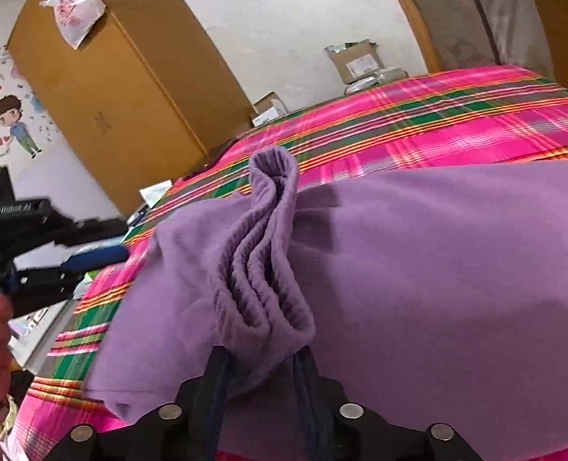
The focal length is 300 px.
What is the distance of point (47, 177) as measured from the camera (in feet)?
4.145

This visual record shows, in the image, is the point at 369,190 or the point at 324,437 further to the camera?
the point at 369,190

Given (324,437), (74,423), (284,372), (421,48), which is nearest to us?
(324,437)

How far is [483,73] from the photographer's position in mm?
412

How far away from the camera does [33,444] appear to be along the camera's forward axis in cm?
16.8

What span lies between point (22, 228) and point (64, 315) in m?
0.980

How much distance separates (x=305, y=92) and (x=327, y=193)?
4.658 ft

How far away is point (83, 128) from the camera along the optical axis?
4.138ft

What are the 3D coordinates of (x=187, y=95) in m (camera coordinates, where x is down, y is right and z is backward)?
(-0.593, -0.398, -1.151)

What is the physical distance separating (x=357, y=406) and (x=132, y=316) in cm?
18.9

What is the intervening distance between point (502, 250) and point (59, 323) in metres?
1.186

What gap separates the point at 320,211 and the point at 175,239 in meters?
0.115

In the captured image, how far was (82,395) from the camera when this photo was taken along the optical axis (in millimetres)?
201

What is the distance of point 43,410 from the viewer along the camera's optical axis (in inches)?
8.19

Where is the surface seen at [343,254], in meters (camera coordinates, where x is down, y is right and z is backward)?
(0.013, 0.033, -0.164)

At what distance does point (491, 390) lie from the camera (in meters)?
0.081

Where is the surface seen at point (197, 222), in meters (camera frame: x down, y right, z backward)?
(-0.008, -0.069, -0.234)

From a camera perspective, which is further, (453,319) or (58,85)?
(58,85)

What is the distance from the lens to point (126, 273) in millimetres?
362

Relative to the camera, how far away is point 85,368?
0.765 ft

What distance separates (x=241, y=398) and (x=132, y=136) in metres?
1.394

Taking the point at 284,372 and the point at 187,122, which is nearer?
the point at 284,372

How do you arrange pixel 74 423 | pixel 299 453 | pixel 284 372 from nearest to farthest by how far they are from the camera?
1. pixel 299 453
2. pixel 284 372
3. pixel 74 423
